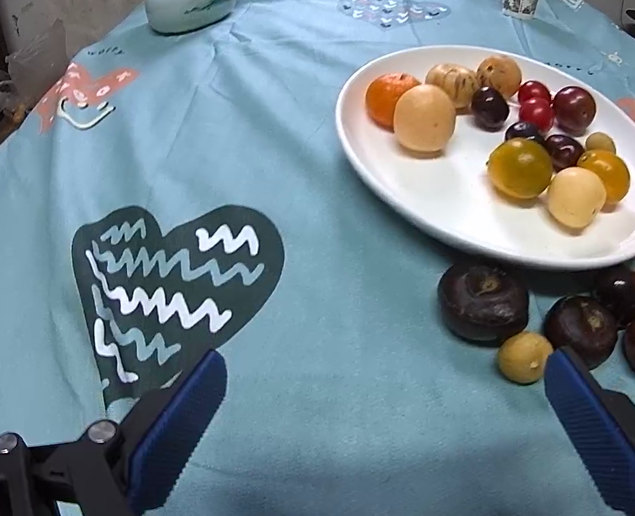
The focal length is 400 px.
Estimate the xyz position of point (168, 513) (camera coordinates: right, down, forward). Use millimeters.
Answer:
(-70, 112, 139)

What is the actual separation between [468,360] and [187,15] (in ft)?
1.714

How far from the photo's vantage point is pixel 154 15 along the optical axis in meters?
0.442

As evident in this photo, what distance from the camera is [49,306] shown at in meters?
0.207

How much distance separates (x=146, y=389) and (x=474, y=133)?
0.921 ft

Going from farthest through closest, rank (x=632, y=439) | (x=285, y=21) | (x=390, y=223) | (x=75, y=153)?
1. (x=285, y=21)
2. (x=75, y=153)
3. (x=390, y=223)
4. (x=632, y=439)

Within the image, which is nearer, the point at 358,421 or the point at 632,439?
the point at 632,439

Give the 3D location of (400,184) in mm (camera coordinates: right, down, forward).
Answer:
(52, -47, 244)

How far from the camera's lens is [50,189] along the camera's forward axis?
0.261m

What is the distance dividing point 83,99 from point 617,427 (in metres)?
0.490

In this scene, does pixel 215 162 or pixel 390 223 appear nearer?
pixel 390 223

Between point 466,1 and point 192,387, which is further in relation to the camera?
point 466,1

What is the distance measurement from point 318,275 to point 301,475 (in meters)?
0.105

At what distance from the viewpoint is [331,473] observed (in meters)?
0.151

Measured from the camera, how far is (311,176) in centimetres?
26.3

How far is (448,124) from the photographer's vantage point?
241 millimetres

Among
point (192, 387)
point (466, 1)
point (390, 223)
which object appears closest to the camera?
point (192, 387)

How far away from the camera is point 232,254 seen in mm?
227

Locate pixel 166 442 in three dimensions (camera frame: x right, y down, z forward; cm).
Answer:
(-3.6, 4.2, 7.9)

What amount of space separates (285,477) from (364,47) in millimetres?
408

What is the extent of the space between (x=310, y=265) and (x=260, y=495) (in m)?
0.124

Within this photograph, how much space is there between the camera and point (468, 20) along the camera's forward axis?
1.488 feet

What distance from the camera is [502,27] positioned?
436 millimetres
